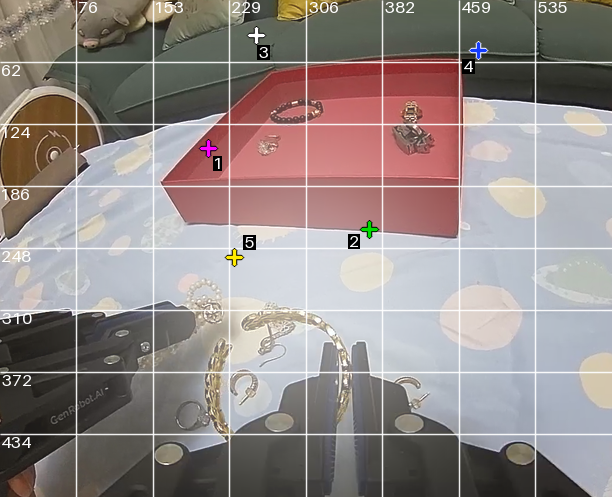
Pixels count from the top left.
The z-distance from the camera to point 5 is 11 inches.
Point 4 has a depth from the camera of 28 inches.
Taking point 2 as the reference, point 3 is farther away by 29 inches.
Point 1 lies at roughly 14 inches from the camera.
